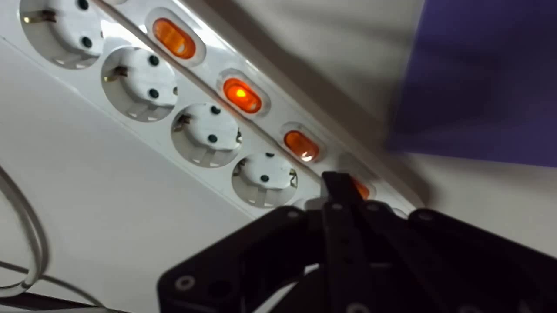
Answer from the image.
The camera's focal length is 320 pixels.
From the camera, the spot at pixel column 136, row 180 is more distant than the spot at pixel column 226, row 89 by 8.3 centimetres.
